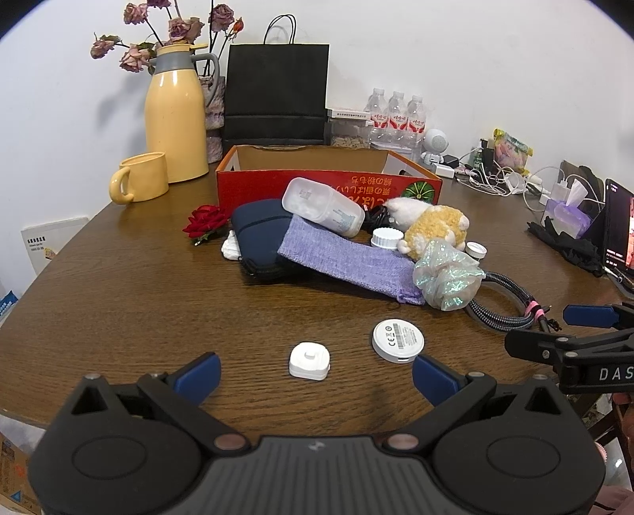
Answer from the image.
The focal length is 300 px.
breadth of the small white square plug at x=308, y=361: 0.028 meters
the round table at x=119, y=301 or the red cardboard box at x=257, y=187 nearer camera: the round table
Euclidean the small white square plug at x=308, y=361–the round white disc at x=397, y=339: 0.070 meters
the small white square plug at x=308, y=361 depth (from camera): 0.196 meters
